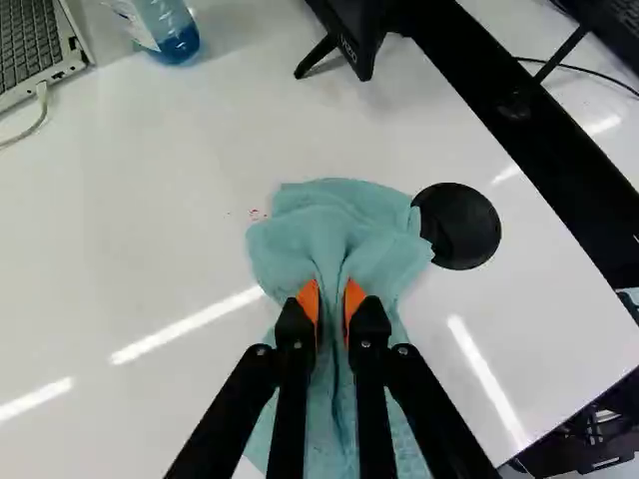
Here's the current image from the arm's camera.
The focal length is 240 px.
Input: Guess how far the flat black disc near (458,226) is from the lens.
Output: 22.8 cm.
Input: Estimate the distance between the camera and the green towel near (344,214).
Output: 19.4 cm.
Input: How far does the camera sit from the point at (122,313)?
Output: 21.6 cm.
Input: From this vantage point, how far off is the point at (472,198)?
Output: 23.5 cm.
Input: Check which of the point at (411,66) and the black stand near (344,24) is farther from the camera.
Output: The point at (411,66).
